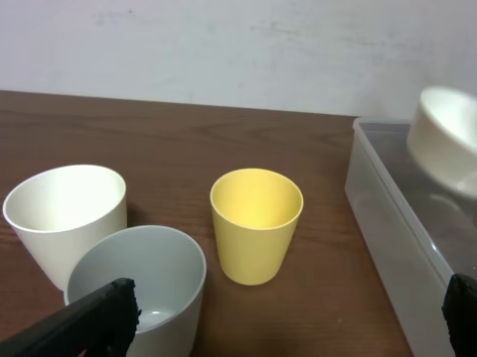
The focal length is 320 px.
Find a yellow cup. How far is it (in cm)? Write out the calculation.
Position in the image: (256, 198)
Opposite edges: (256, 169), (256, 284)
Apparent span = 284 − 169 = 115 px
True span ≈ 10.2 cm
Distance = focal length × true span ÷ apparent span = 320 × 10.2 ÷ 115 = 28.4 cm
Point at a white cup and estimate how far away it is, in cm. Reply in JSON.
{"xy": [65, 206], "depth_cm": 26.6}
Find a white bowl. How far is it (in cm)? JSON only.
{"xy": [444, 153], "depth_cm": 27.3}
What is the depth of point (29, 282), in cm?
26.5
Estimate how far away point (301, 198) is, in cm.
26.1
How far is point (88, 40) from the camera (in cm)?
51.0
